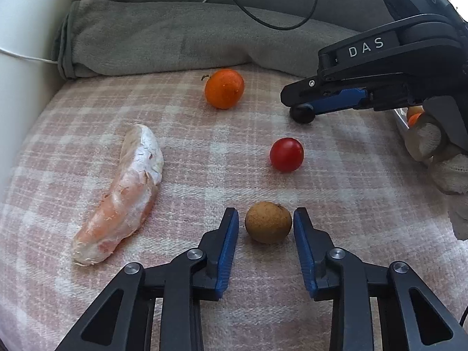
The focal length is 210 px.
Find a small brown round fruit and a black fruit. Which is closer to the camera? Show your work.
Small brown round fruit: at (268, 222), depth ≈ 10.9 cm
Black fruit: at (303, 114), depth ≈ 18.8 cm
Comparison: 10.9 < 18.8
Closer: small brown round fruit
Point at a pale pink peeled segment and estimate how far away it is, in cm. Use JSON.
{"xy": [125, 191], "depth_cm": 9.5}
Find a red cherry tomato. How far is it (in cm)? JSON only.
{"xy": [286, 154], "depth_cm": 14.4}
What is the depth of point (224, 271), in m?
0.078
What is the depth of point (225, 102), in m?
0.175
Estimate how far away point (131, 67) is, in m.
0.188
